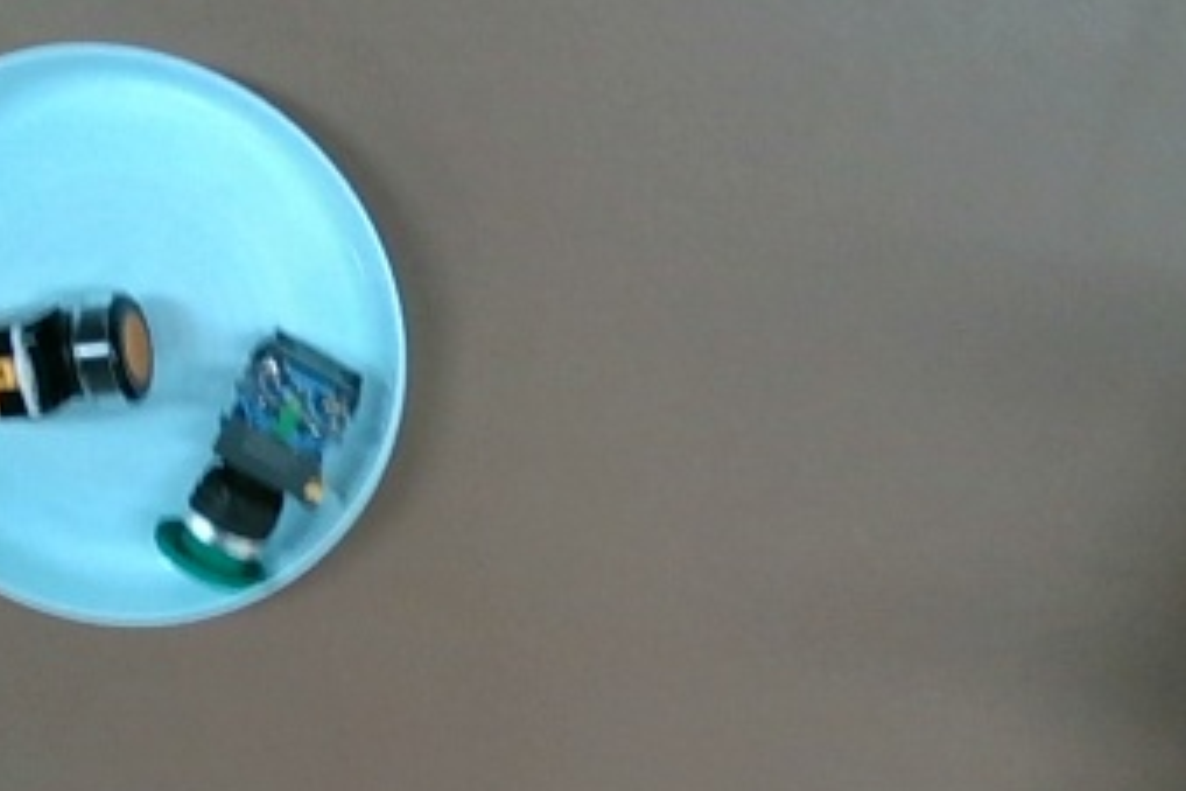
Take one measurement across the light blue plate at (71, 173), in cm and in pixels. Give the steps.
Physical span: about 18.5 cm
Edges: (111, 47), (111, 624)
Span in the image = 624 - 47 = 577 px
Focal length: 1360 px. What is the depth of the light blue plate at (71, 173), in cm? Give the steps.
Depth = focal length * physical span / span in the image = 1360 * 18.5 / 577 = 43.6 cm
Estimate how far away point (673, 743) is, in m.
0.48
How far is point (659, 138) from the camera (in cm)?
41.6
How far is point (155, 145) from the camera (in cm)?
42.0
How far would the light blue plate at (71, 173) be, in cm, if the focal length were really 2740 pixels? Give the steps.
Depth = focal length * physical span / span in the image = 2740 * 18.5 / 577 = 87.9 cm
